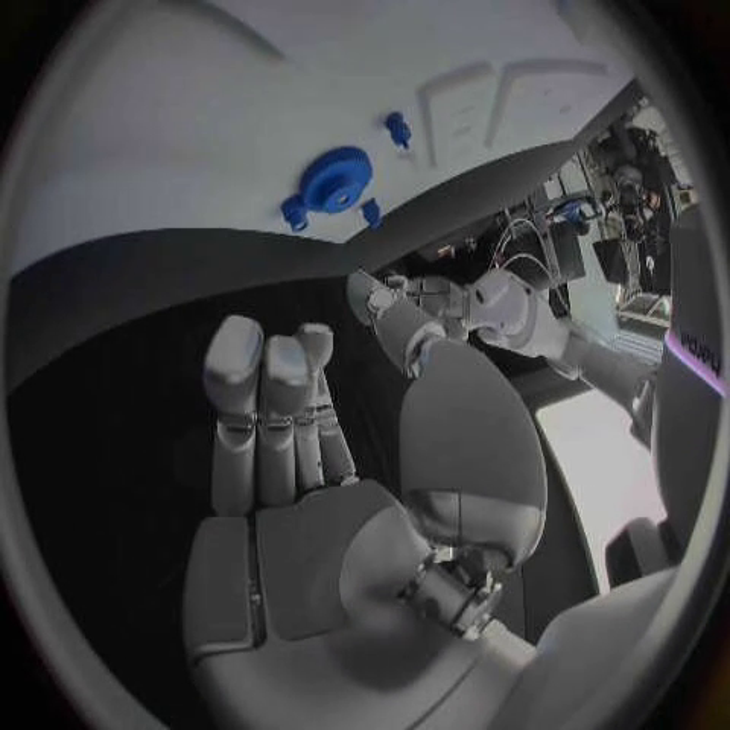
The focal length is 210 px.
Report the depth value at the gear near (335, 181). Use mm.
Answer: 131
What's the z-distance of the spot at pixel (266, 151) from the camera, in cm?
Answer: 8.8
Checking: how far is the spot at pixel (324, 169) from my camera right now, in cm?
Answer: 11.7
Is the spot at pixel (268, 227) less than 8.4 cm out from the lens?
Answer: No.
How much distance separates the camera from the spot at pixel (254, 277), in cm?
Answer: 27.0
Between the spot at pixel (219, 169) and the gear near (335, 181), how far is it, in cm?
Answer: 8.2
